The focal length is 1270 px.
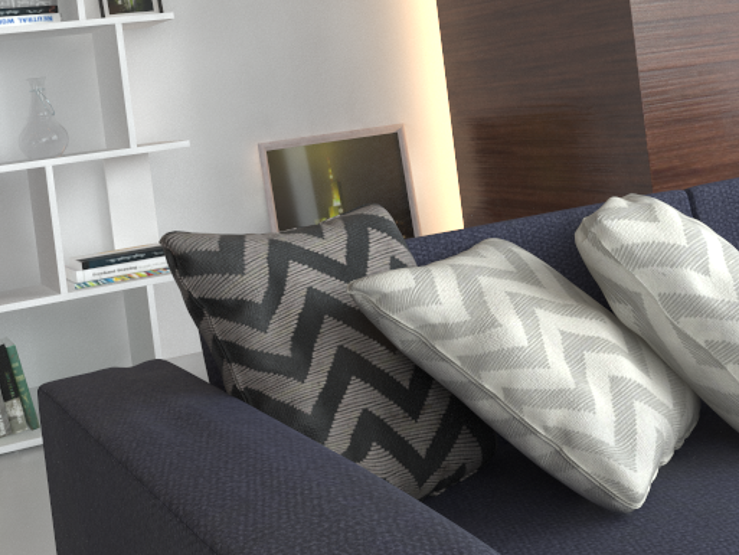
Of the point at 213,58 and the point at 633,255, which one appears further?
the point at 213,58

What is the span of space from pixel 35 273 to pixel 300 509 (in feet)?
9.23

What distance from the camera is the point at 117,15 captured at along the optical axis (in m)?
3.69

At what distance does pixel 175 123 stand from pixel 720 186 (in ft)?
7.04

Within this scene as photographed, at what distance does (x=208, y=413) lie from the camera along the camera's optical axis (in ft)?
4.61

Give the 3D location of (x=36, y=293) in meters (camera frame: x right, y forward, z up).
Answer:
(-0.90, 3.53, -0.04)

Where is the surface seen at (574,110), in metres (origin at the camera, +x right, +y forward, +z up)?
(0.56, 3.41, 0.45)

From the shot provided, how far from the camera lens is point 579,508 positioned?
1510mm

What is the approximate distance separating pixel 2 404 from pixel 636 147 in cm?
179

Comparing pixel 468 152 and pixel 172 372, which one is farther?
pixel 468 152

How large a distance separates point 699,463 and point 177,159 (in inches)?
99.3

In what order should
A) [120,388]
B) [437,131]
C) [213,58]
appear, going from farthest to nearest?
[437,131], [213,58], [120,388]

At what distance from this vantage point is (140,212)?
379cm

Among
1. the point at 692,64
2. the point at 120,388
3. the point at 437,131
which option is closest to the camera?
the point at 120,388

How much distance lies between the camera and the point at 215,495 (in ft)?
3.72

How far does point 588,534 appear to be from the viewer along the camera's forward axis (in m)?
1.42

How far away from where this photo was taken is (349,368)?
1541 millimetres

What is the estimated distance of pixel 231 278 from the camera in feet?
4.95

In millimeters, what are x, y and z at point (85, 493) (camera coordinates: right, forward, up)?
(-320, 1512, -240)

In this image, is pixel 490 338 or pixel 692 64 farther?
pixel 692 64

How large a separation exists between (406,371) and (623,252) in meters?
0.31

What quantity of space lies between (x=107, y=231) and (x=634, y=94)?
1603 millimetres

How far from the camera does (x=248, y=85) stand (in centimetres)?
392
